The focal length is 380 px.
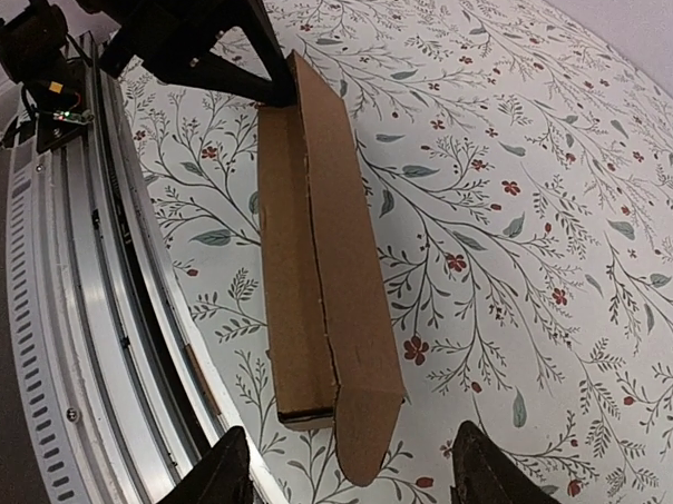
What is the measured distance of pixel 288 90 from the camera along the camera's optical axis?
207mm

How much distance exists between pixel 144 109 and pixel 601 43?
681 millimetres

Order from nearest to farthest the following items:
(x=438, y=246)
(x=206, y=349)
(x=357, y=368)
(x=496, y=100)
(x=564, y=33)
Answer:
(x=357, y=368)
(x=206, y=349)
(x=438, y=246)
(x=496, y=100)
(x=564, y=33)

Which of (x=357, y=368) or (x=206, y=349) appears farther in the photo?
(x=206, y=349)

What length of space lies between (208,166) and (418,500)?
30.6 centimetres

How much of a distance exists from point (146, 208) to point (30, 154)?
0.708 ft

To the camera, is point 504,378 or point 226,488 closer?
point 226,488

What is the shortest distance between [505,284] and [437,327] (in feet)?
0.211

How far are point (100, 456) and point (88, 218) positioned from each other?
0.673ft

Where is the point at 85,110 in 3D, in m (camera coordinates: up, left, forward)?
(0.165, 0.297, 0.359)

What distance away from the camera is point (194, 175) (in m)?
0.315

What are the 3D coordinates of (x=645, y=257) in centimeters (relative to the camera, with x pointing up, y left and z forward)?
(-0.6, -28.4, 26.9)

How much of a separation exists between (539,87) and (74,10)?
28.54 inches

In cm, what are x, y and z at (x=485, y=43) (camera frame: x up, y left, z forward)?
(27.3, -19.4, 42.0)

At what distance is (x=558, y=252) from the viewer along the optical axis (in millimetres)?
274

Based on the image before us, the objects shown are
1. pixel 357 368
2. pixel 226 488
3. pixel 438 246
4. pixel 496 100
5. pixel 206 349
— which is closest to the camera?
pixel 226 488

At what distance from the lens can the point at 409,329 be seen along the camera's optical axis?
0.248 m

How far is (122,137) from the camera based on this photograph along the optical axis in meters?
0.354

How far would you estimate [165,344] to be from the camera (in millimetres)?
257

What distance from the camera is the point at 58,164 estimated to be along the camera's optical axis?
0.331 meters

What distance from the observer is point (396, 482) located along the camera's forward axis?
201 mm

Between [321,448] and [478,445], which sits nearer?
[478,445]

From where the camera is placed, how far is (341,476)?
0.668 feet
